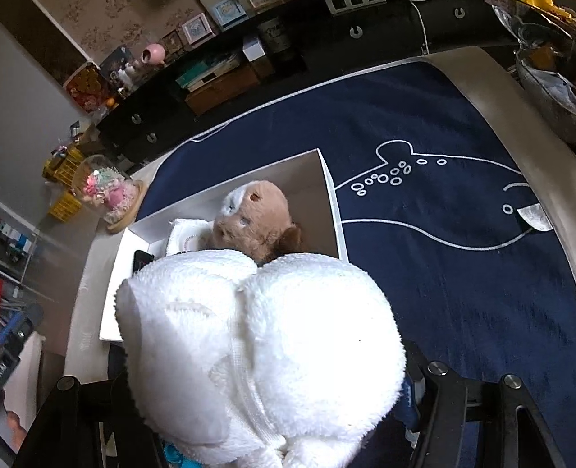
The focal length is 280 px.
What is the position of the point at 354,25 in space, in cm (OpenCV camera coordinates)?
(26.7, -83.5, 84.9)

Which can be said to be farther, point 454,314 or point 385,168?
point 385,168

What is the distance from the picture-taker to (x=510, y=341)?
0.148 m

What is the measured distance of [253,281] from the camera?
2.98 inches

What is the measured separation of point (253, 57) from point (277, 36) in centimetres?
22.3

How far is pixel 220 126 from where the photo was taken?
48.6cm

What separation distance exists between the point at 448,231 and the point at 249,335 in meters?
0.216

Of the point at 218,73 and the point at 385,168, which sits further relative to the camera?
the point at 218,73

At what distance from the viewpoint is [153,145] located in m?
1.326

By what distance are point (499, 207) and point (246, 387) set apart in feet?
0.845

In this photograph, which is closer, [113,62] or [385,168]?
[385,168]

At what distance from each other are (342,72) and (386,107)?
892 millimetres

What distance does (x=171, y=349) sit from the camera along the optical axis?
0.060 metres

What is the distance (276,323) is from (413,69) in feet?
1.466

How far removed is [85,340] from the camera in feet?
1.190

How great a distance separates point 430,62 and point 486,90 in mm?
114

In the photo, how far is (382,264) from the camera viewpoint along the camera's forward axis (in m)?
0.231

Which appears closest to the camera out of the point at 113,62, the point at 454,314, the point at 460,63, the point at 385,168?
the point at 454,314

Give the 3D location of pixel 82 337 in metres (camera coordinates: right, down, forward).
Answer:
(-0.370, 0.184, 0.371)

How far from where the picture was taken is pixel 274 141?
0.388 metres

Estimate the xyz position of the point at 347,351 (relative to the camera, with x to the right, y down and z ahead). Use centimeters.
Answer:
(1.5, 3.0, 6.5)

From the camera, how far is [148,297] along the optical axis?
0.066 metres

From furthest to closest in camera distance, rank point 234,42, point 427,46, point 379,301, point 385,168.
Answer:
point 234,42 → point 427,46 → point 385,168 → point 379,301
